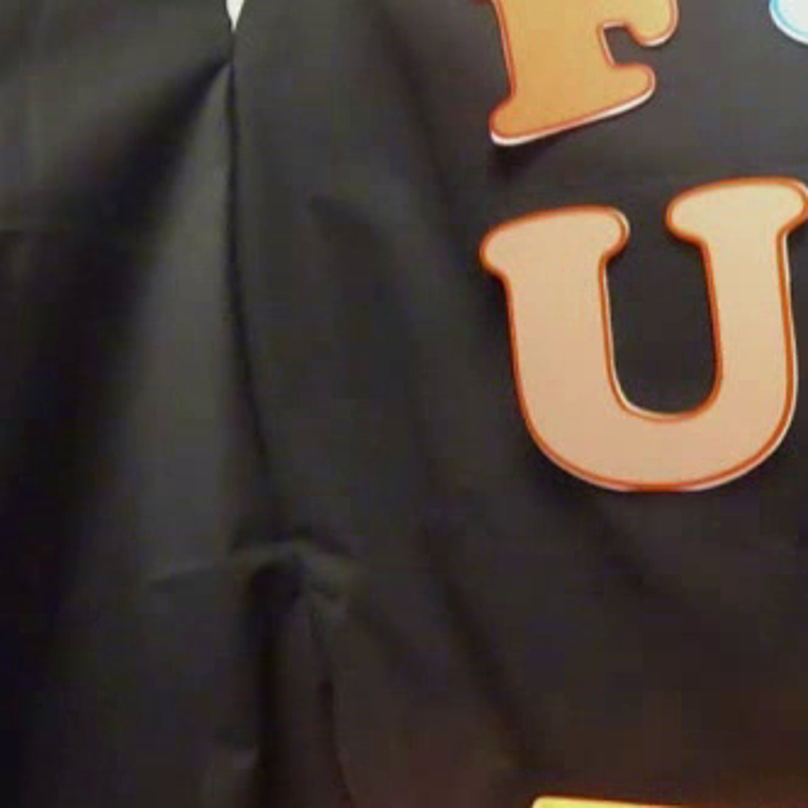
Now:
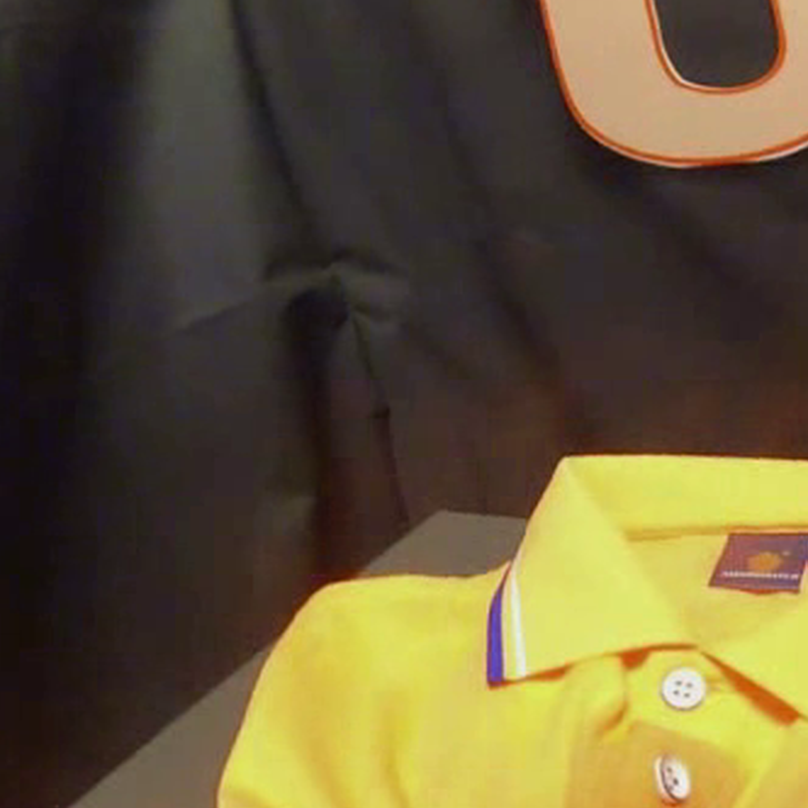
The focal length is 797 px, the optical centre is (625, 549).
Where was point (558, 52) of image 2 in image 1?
[520, 360]
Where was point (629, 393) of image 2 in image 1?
[554, 688]
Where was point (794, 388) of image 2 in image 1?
[705, 691]
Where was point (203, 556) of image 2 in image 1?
[148, 796]
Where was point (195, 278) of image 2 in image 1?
[170, 536]
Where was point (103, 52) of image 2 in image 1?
[114, 287]
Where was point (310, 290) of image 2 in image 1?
[272, 564]
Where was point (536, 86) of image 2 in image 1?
[497, 389]
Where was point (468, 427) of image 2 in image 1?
[406, 705]
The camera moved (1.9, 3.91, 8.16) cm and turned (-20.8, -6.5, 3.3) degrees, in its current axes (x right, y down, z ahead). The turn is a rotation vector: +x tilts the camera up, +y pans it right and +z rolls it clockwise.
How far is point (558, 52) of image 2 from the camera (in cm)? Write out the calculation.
Match in image 1: (520, 360)
Lens distortion: too large to triangulate
Depth by eye ≈ 60.6 cm
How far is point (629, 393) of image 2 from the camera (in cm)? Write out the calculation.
Match in image 1: (554, 688)
Lens distortion: too large to triangulate
Depth by eye ≈ 82.8 cm
